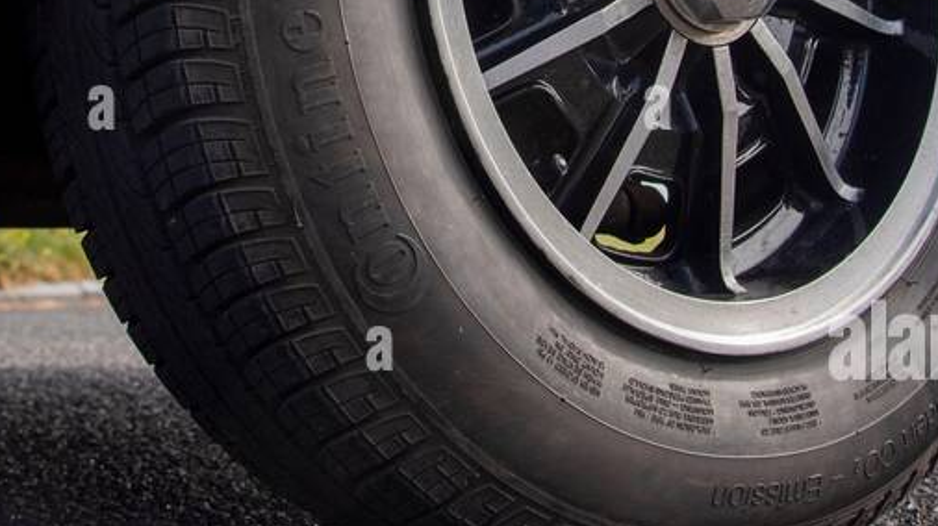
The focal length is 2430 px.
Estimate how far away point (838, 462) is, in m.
1.085
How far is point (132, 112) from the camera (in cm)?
99.0
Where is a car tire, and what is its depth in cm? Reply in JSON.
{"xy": [371, 13], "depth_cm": 100.8}
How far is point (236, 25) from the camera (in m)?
0.981
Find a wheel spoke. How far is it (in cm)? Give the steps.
Position in the image: (727, 165)
Opposite edges: (725, 47), (727, 288)
Size in pixels = √((727 - 725)² + (288 - 47)²) = 241 px
Actual size ≈ 11.3 cm
Depth = focal length · actual size / size in pixels = 2430 · 11.3 / 241 = 113.9 cm
